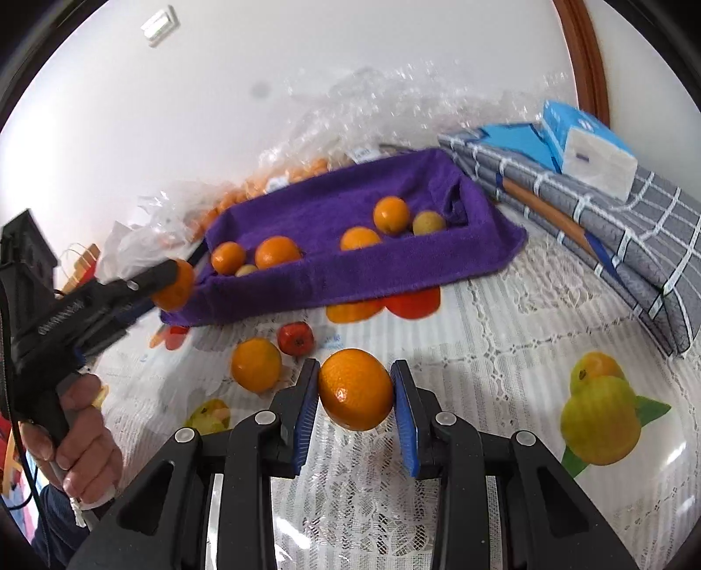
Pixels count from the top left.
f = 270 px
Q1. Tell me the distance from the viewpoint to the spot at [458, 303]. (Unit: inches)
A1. 6.6

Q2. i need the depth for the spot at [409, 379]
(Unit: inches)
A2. 4.1

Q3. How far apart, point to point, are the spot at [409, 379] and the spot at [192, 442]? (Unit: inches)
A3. 3.2

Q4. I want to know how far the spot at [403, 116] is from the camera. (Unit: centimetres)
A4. 37.0

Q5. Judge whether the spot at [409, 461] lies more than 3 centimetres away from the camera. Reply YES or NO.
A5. YES.

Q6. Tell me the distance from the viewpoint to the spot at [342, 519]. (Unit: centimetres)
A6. 9.4

